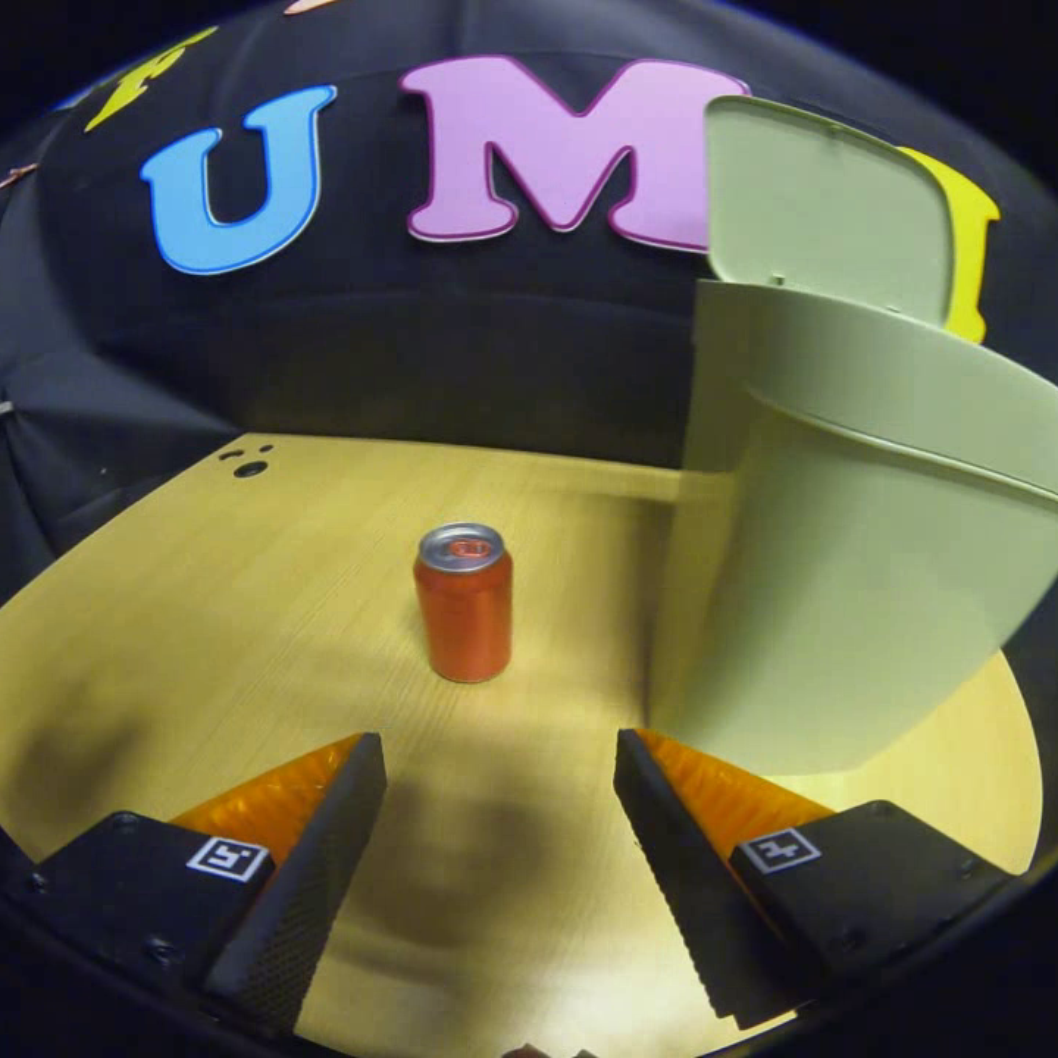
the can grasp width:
0.058 m.
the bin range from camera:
0.132 m.
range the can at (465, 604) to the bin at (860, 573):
0.214 m.
